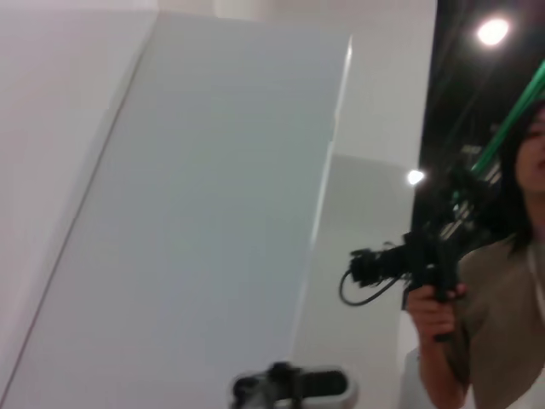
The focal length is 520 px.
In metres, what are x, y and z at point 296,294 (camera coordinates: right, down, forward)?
(0.045, 0.131, 0.776)

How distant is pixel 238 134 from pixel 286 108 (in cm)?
9.8

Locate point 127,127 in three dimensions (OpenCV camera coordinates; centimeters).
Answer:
(-24.1, -13.8, 90.2)

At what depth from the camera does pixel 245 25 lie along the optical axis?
3.254 feet

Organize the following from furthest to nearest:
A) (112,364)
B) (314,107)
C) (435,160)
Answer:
(435,160) > (314,107) > (112,364)

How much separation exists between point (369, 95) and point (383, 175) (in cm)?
36.1

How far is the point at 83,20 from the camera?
0.787 metres

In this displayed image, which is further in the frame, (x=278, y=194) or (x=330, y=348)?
(x=330, y=348)

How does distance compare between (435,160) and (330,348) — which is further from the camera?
(435,160)

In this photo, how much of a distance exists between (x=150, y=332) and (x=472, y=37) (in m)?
3.418

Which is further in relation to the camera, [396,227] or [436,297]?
[396,227]

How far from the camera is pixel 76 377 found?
739 millimetres

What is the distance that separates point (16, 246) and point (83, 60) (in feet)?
0.982

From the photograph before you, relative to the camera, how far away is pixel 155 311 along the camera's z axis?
0.771 meters

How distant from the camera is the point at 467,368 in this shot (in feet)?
3.337

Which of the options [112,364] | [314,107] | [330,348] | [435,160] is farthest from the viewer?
[435,160]

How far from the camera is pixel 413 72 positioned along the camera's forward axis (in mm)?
2116

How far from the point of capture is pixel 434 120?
4.132 metres

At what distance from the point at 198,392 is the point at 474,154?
3.795 meters

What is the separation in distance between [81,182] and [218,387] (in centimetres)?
39.1

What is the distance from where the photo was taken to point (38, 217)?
74.9 centimetres

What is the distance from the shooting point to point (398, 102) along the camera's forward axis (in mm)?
2057

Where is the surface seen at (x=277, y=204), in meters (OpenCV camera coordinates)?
(0.017, -0.005, 0.834)
